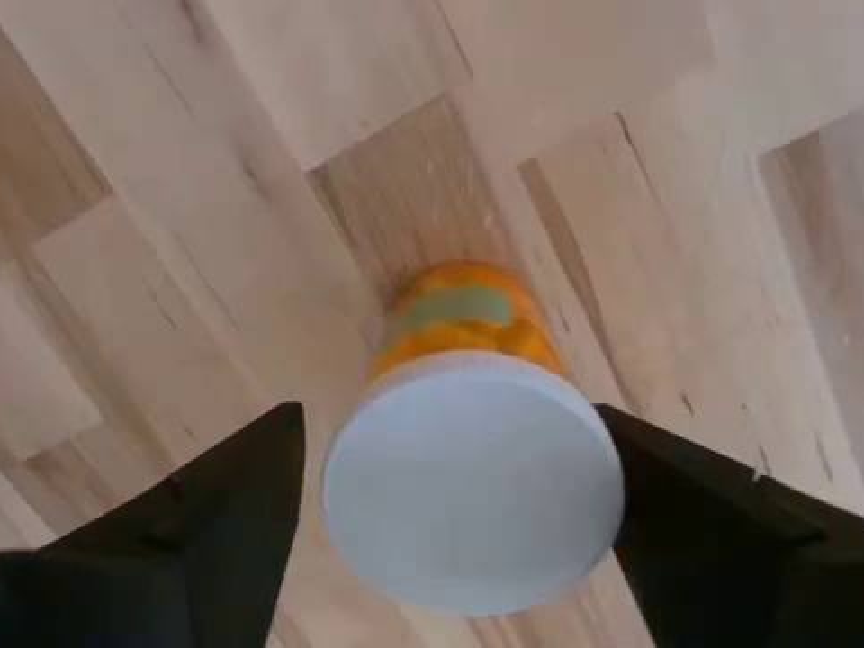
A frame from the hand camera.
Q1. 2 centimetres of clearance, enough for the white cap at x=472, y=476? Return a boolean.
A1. False

